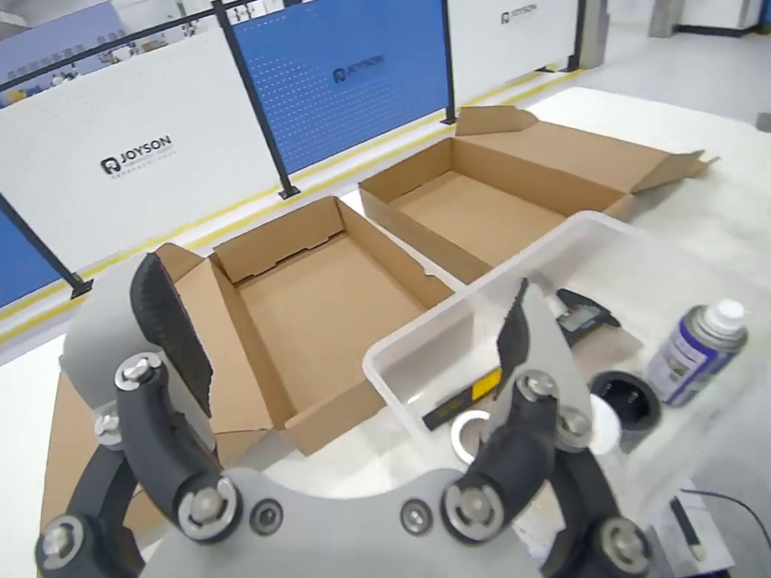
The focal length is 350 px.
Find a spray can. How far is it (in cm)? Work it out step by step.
Location: (700, 347)
Opposite edges: (676, 328), (720, 371)
Apparent size = √((720 − 676)² + (371 − 328)²) = 62 px
Physical size ≈ 4.5 cm
Distance from the camera = focal length × physical size ÷ apparent size = 350 × 4.5 ÷ 62 = 25.4 cm
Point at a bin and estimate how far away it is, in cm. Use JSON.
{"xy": [591, 230], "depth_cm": 37.4}
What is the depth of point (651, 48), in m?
3.282
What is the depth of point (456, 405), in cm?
34.0
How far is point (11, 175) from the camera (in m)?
1.750
